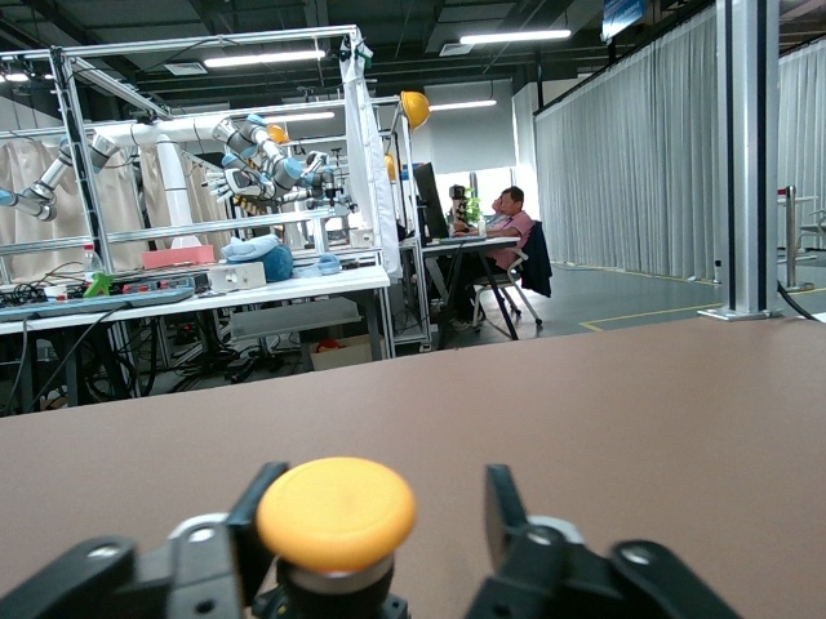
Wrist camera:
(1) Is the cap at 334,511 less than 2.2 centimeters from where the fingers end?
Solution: No.
